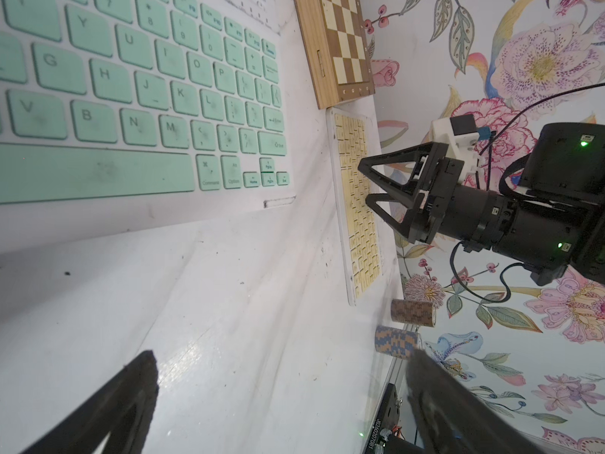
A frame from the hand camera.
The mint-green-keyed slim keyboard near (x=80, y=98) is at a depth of 3.6 in.
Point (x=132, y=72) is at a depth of 4.2 in.
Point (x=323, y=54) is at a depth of 10.8 in.
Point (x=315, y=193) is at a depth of 11.3 in.
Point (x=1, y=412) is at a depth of 3.6 in.
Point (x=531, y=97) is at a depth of 16.3 in.
